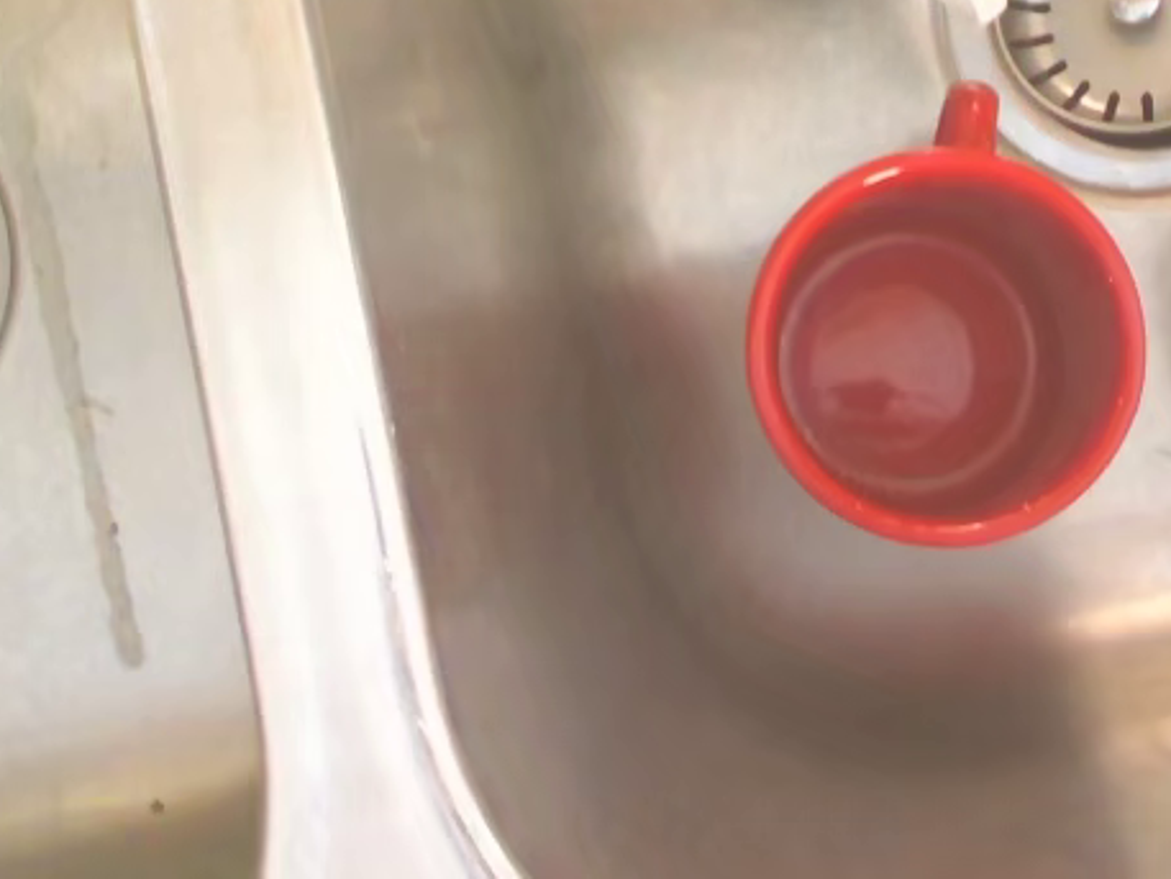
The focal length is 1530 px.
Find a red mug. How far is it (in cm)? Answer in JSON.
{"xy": [941, 321], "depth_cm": 45.0}
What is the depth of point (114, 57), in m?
0.461
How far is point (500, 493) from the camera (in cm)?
31.7
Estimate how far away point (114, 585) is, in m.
0.458
